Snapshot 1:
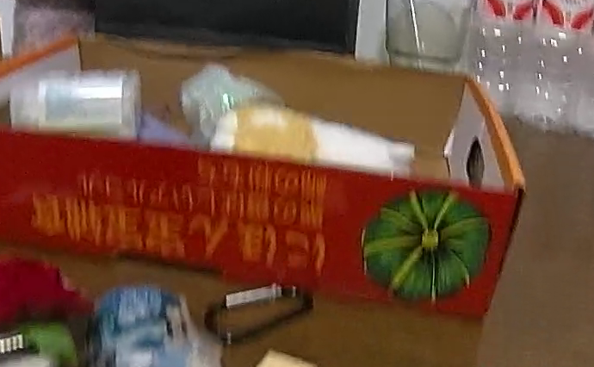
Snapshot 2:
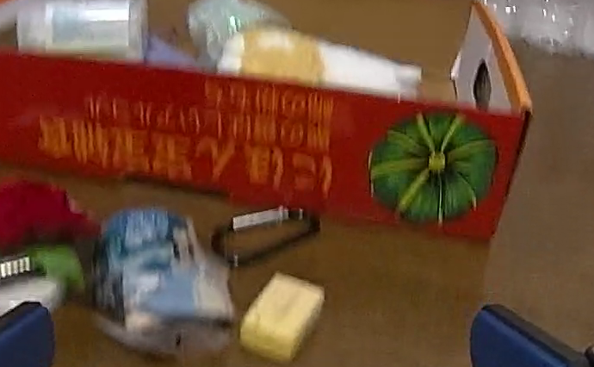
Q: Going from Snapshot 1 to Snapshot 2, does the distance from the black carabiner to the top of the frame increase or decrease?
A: Decrease
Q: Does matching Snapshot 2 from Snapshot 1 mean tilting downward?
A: Yes
